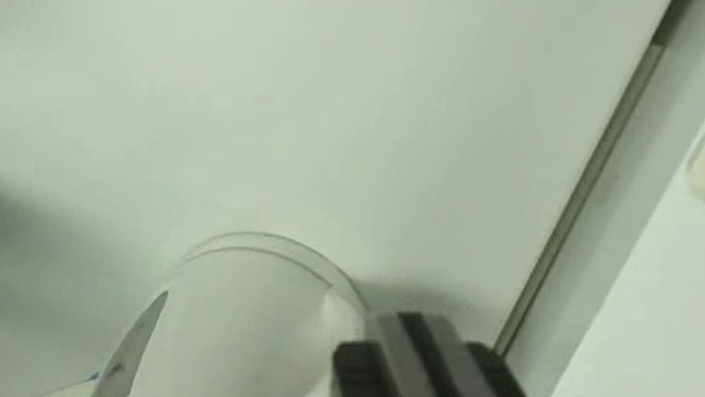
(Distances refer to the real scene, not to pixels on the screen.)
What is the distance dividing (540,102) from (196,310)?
25.9cm

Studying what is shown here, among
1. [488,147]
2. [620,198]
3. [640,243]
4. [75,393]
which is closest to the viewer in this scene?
[640,243]

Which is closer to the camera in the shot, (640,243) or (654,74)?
(640,243)

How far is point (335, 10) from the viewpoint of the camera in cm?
66.5

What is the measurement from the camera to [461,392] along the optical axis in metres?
0.14

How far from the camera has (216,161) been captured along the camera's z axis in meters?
0.72

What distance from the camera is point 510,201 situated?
0.68 metres

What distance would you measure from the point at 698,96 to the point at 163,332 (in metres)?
0.32

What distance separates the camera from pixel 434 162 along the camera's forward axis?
0.68 metres

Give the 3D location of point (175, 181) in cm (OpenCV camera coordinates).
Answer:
(-13.3, -1.3, 72.6)

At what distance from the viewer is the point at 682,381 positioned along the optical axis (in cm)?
55.7

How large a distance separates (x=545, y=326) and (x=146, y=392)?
259mm

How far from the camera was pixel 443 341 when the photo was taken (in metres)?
0.16

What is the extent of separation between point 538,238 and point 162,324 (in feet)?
0.87

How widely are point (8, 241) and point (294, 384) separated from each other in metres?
0.34

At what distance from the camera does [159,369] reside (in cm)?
53.9

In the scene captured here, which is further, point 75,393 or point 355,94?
point 75,393

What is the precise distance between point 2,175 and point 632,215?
47.4 cm

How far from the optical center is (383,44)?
2.184 feet

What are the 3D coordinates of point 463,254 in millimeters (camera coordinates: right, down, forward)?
(77, 40, 701)

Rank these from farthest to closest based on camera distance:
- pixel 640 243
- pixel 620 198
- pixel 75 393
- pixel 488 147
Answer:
pixel 75 393
pixel 488 147
pixel 620 198
pixel 640 243

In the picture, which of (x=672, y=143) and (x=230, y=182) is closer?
(x=672, y=143)

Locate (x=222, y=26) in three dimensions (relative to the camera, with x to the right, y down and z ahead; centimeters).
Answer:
(-9.1, -11.9, 68.3)
